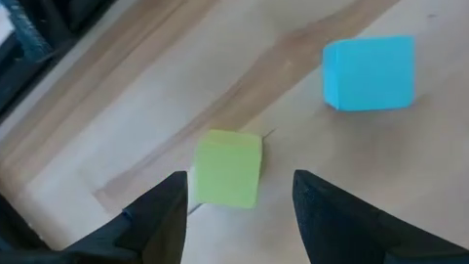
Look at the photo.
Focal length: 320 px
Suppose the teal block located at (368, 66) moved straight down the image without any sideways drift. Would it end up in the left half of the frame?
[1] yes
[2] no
2
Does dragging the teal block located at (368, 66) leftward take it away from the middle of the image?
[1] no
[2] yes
1
